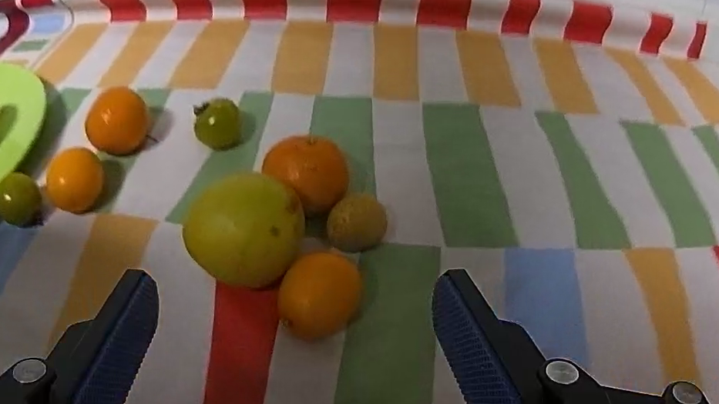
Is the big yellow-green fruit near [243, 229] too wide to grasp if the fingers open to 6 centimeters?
no
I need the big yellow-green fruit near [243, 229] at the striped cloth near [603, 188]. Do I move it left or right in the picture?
right
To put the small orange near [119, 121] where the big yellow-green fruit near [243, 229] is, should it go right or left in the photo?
right
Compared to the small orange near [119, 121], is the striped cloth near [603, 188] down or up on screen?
down
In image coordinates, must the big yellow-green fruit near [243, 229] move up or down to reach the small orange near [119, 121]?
up
